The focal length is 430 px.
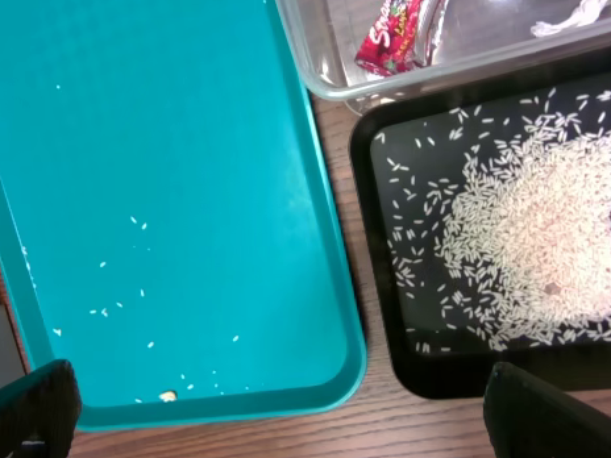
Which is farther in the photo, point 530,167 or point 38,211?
point 38,211

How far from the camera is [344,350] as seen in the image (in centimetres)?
31.8

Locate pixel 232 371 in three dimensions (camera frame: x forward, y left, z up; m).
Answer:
(0.342, 0.059, -0.116)

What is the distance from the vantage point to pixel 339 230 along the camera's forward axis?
0.29 metres

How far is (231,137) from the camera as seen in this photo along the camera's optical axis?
0.31m

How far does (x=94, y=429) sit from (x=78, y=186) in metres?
0.22

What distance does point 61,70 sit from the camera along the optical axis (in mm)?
333

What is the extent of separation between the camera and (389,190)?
0.966ft

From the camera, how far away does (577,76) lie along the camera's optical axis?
26.0 centimetres

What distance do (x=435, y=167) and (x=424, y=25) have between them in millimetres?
87

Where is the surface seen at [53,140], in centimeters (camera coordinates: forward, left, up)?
(34.4, 21.1, 7.5)

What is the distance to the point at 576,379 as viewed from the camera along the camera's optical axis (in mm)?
278

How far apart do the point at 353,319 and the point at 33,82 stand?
0.32 metres

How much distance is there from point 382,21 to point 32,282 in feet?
1.18

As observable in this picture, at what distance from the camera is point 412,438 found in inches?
12.55

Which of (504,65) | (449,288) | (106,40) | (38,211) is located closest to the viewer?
(504,65)

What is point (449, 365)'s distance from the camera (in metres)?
0.30

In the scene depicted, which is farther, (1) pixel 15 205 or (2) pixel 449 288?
(1) pixel 15 205

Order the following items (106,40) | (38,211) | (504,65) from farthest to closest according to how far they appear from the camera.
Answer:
(38,211) → (106,40) → (504,65)

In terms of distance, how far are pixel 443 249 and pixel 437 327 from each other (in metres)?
0.06

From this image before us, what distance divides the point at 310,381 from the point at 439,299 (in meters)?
0.12

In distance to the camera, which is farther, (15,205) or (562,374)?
(15,205)

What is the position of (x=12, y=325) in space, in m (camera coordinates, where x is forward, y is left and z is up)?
(0.391, 0.281, -0.093)
